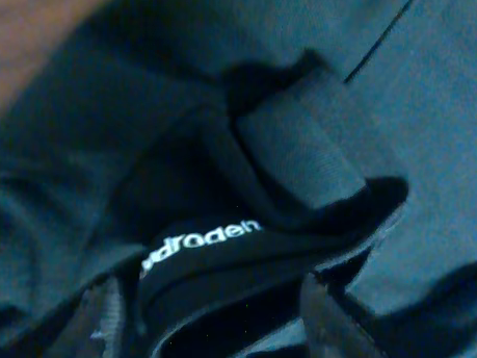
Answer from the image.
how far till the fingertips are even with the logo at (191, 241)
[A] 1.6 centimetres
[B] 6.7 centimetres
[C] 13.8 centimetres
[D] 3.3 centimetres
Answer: [A]
